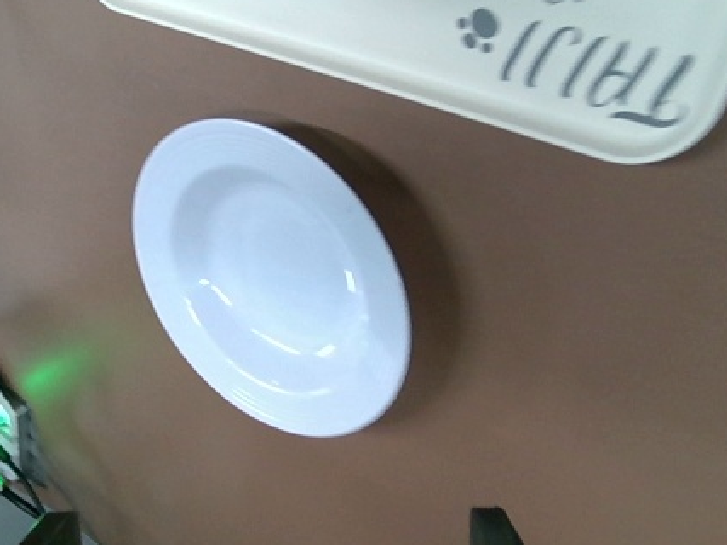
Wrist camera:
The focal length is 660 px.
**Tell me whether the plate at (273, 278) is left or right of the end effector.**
Pretty sure it's left.

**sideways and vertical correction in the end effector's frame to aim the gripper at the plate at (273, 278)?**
It's 1.8 centimeters left and 2.7 centimeters up in the gripper's frame.

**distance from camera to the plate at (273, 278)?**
That's 44.4 centimeters.

